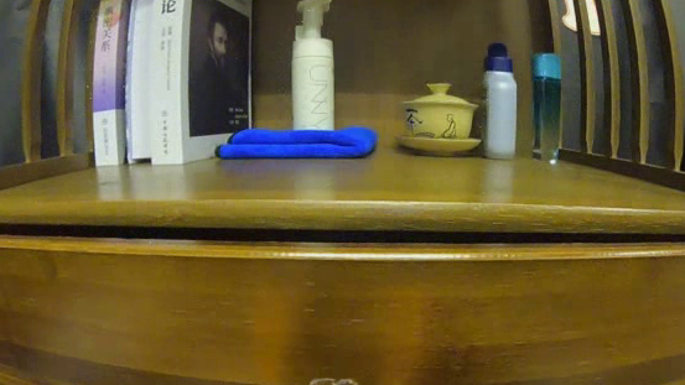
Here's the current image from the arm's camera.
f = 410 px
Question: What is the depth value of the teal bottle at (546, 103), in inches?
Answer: 16.1 in

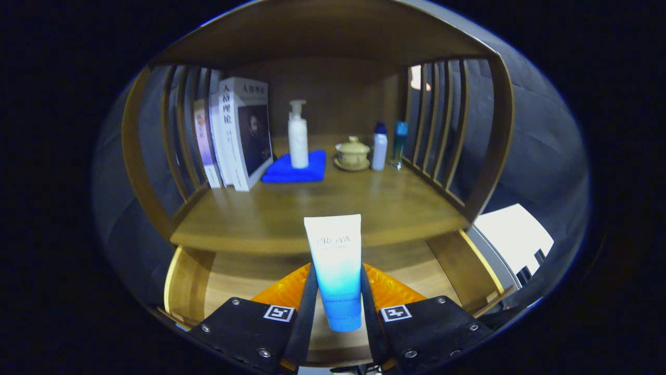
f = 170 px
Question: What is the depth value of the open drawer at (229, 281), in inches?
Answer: 9.5 in

